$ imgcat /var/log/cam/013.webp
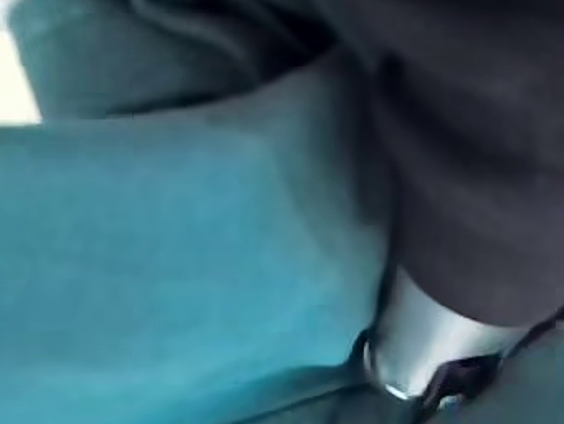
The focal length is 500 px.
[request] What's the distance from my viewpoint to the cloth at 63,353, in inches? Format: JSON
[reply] {"answer_in": 2.7}
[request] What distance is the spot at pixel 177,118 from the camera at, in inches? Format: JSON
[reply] {"answer_in": 2.6}
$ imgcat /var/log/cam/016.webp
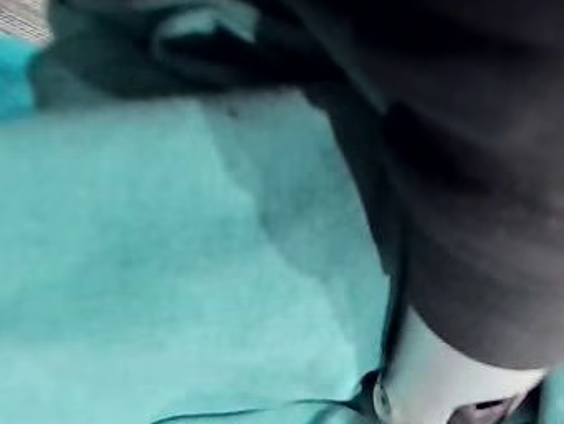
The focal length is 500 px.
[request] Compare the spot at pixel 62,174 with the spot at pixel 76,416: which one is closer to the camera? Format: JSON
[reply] {"answer": "spot at pixel 62,174"}
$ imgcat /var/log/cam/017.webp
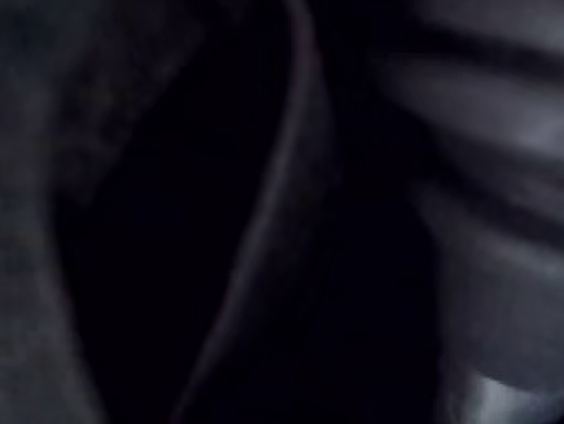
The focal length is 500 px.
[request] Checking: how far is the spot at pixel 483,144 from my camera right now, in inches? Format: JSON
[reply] {"answer_in": 2.1}
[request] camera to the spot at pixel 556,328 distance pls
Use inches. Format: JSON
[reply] {"answer_in": 2.2}
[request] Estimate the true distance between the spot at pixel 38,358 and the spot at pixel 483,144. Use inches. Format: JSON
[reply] {"answer_in": 2.0}
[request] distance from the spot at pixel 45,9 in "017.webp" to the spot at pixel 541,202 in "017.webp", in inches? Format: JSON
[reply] {"answer_in": 2.3}
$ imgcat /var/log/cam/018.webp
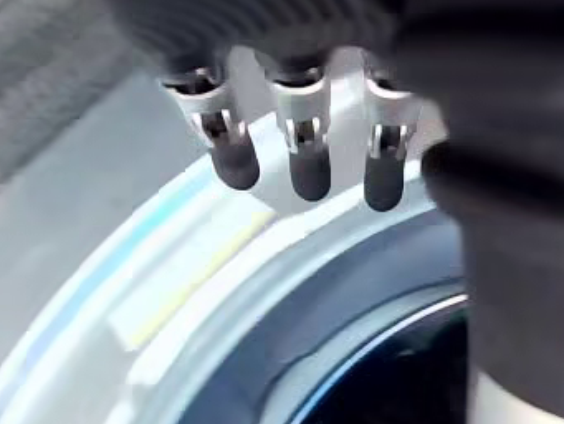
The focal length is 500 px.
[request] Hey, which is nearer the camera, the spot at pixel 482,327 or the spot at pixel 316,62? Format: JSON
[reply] {"answer": "spot at pixel 482,327"}
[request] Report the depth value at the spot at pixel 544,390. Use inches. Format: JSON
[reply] {"answer_in": 2.4}
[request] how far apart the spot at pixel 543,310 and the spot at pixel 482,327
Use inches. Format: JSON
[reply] {"answer_in": 0.4}
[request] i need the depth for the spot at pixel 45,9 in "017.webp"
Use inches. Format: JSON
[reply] {"answer_in": 2.4}
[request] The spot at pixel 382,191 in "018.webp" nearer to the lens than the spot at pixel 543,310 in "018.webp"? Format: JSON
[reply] {"answer": false}
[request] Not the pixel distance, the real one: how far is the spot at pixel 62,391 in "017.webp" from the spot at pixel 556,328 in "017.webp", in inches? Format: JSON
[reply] {"answer_in": 2.2}
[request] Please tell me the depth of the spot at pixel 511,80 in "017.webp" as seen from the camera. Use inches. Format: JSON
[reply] {"answer_in": 1.9}
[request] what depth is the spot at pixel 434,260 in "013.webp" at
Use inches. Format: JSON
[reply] {"answer_in": 2.5}
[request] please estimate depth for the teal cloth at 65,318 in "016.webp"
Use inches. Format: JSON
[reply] {"answer_in": 2.5}
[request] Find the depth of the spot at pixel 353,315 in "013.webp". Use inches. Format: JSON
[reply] {"answer_in": 3.1}
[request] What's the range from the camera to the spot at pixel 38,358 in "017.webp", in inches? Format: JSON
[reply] {"answer_in": 2.1}
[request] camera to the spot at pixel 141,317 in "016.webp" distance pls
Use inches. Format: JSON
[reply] {"answer_in": 2.5}
